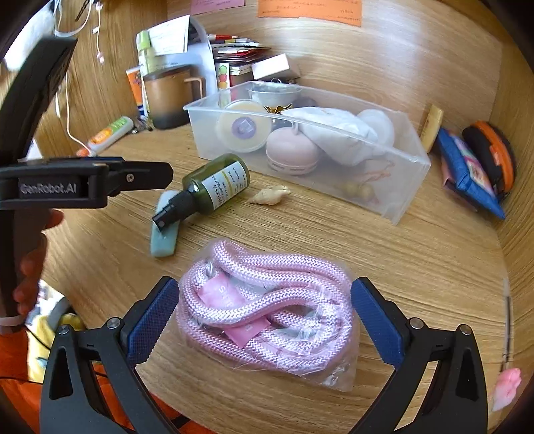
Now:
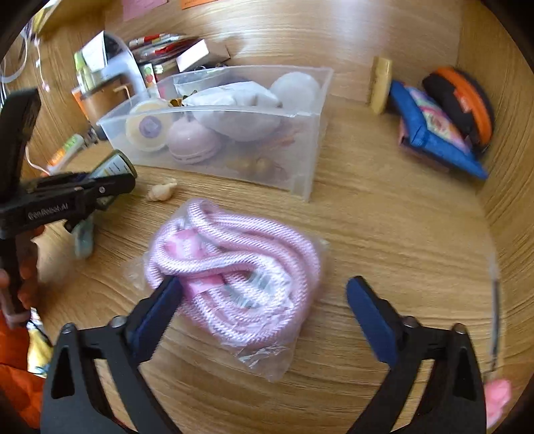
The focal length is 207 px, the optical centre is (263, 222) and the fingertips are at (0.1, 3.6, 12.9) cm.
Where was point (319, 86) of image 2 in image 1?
[394, 127]
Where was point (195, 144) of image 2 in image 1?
[300, 156]
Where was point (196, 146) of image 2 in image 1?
[301, 159]
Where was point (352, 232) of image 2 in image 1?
[426, 251]
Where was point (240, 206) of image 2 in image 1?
[347, 222]
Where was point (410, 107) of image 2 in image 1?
[457, 156]
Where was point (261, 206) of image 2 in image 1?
[363, 224]
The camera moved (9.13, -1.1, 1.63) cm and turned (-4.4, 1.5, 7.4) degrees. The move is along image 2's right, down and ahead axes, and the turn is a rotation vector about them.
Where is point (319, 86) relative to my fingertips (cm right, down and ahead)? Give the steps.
Same point in image 1: (394, 127)
Lens distortion: too large to triangulate
Depth ≈ 20.6 cm
Right of the camera ≈ 6.8 cm
Down from the camera ≈ -16.5 cm
Offset = (right, down, depth) − fingertips = (6.8, -16.5, 20.6) − (0.1, 3.6, 12.9) = (6.7, -20.1, 7.7) cm
Between the fingers? no
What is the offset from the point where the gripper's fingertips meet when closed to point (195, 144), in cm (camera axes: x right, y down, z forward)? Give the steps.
Same point in image 1: (300, 156)
Lens distortion: too large to triangulate
Depth ≈ 16.1 cm
Right of the camera ≈ -5.8 cm
Down from the camera ≈ -6.7 cm
Offset = (right, down, depth) − fingertips = (-5.8, -6.7, 16.1) − (0.1, 3.6, 12.9) = (-5.9, -10.3, 3.2) cm
Between the fingers? no
